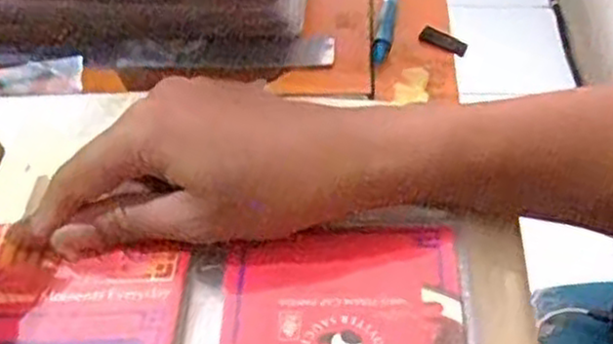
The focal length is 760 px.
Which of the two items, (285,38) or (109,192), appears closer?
(109,192)

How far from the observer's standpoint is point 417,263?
1.116 ft

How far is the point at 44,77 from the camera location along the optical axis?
1.447 feet

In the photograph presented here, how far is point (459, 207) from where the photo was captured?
1.233ft

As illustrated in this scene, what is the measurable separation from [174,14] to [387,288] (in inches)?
8.75

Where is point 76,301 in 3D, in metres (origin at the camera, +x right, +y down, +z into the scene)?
(-0.102, 0.058, 0.350)

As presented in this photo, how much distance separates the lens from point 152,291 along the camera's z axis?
34.5cm

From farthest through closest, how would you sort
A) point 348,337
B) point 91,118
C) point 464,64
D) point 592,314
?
1. point 464,64
2. point 592,314
3. point 91,118
4. point 348,337

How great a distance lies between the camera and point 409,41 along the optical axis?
46.5 cm

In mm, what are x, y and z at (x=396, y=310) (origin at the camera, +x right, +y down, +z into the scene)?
(40, 61, 328)

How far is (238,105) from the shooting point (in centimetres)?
34.3

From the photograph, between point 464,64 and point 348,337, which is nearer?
point 348,337

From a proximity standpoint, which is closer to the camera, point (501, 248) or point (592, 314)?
point (501, 248)

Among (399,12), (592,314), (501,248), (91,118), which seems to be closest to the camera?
(501,248)

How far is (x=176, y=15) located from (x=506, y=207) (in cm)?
22.5

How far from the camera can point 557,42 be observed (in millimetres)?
1767

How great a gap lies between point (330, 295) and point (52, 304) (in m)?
0.126

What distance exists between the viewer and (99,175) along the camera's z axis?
1.128ft

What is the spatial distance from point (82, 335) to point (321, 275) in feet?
0.349

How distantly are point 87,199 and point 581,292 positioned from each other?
522mm

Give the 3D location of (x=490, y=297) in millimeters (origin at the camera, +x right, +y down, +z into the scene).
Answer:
(85, 58, 344)

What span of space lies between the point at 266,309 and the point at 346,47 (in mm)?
190

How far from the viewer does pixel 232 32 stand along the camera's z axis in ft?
1.519
